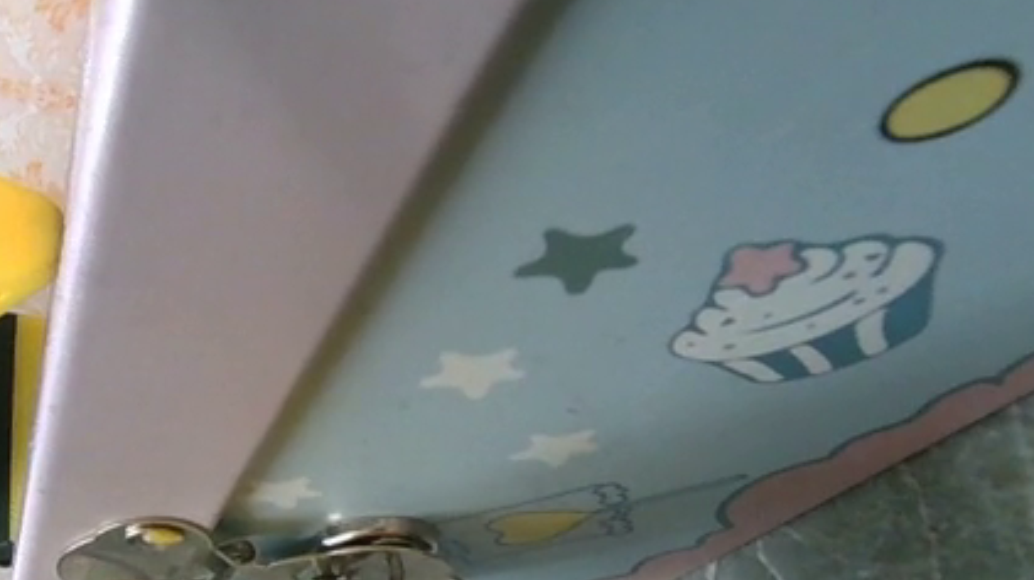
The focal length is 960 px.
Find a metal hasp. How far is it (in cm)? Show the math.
Position in the image: (146, 561)
Edges: (60, 573), (455, 573)
Size in pixels = 455 - 60 = 395 px
True size: about 4.1 cm
Depth = focal length * true size / size in pixels = 960 * 4.1 / 395 = 10.0 cm
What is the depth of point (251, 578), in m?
0.102
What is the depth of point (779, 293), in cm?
6.4
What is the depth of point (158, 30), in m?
0.045
